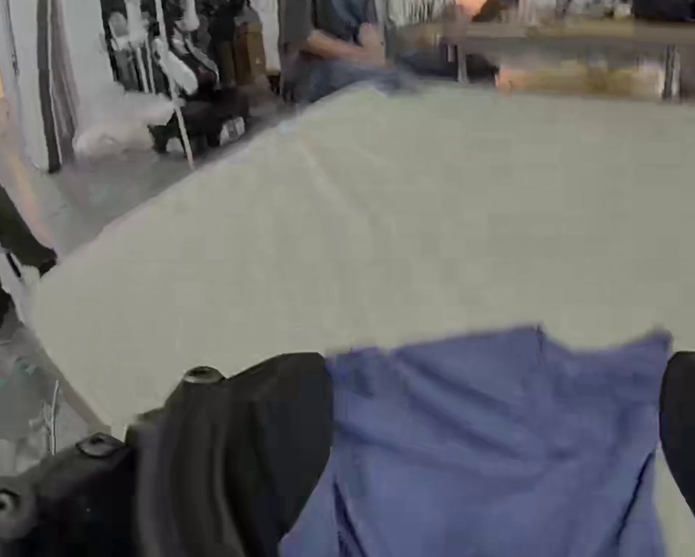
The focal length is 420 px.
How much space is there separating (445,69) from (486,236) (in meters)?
1.183

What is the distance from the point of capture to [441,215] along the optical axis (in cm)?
51.8

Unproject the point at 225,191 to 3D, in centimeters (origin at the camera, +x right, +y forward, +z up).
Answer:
(-20.8, 69.4, 13.3)

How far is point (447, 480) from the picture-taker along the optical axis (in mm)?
275

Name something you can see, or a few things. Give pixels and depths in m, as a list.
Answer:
- shirt (487, 478): 0.266 m

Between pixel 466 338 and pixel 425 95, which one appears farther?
pixel 425 95

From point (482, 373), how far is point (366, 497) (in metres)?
0.131

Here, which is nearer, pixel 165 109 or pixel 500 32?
pixel 500 32

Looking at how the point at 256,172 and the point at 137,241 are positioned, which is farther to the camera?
the point at 256,172

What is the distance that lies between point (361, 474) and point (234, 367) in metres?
0.163

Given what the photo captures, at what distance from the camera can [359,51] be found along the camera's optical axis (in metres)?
1.359

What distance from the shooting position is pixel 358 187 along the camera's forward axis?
0.621 meters

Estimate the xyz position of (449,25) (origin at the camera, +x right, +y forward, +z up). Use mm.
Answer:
(265, 1045, 730)

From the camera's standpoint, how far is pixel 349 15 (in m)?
1.341

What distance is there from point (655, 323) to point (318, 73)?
1.377 metres

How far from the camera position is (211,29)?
13.204 feet

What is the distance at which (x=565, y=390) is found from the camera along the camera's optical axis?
11.49 inches

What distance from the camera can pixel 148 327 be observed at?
1.523 feet
